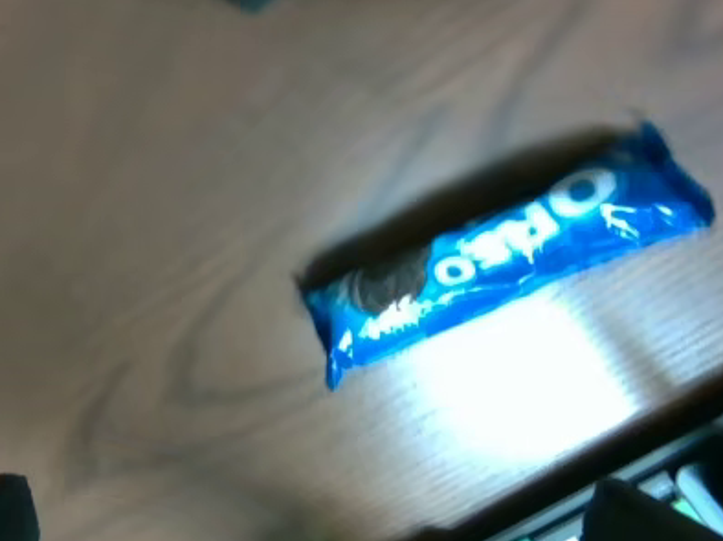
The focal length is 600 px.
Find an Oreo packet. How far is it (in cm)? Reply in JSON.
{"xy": [626, 202], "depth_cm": 24.4}
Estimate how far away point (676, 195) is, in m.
0.241
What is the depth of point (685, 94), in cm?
26.8
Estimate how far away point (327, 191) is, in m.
0.300
